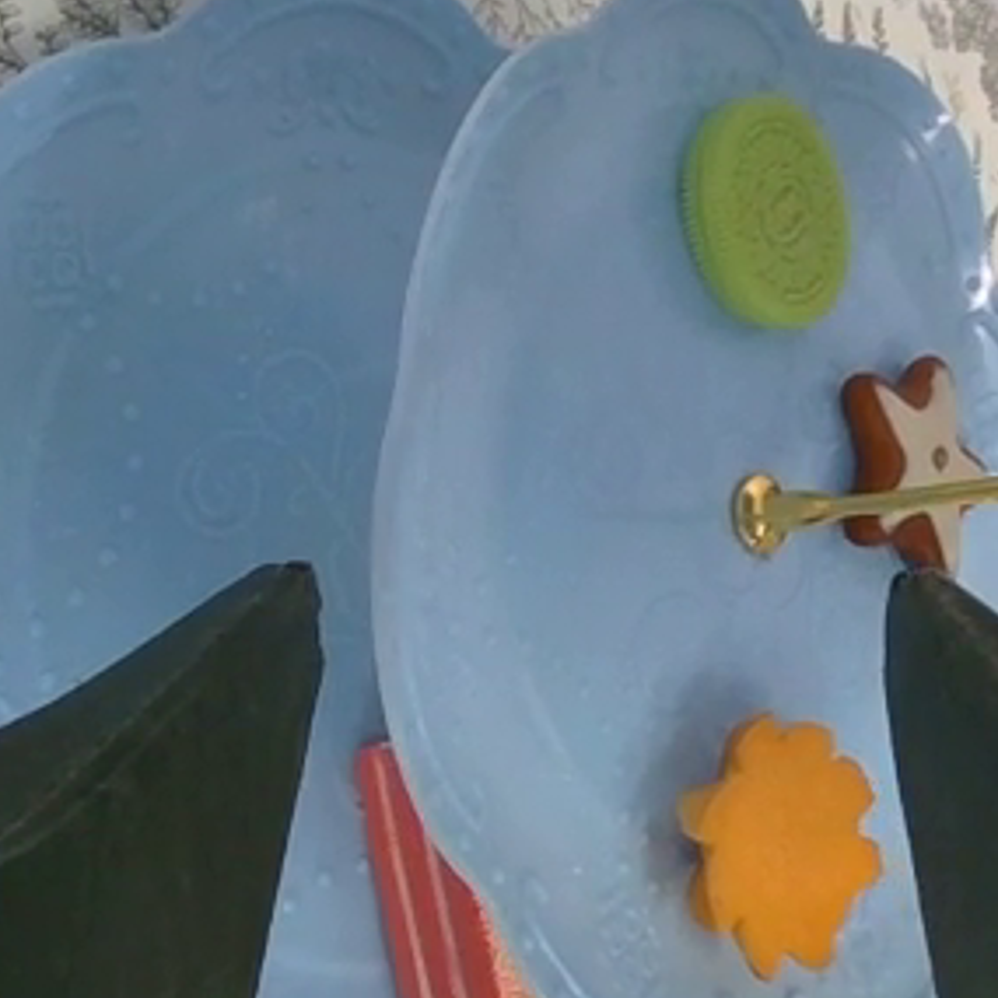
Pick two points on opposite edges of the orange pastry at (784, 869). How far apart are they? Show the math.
Physical size: about 4.1 cm
Edges: (765, 715), (796, 961)
Size in pixels = sqrt((796 - 765)^2 + (961 - 715)^2) = 248 px
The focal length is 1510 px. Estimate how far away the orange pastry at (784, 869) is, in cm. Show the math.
Distance from the camera = focal length * physical size / size in pixels = 1510 * 4.1 / 248 = 25.0 cm
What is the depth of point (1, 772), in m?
0.09
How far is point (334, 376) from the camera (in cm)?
33.3
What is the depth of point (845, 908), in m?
0.26
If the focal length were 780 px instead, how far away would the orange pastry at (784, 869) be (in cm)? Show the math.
Distance from the camera = focal length * physical size / size in pixels = 780 * 4.1 / 248 = 12.9 cm
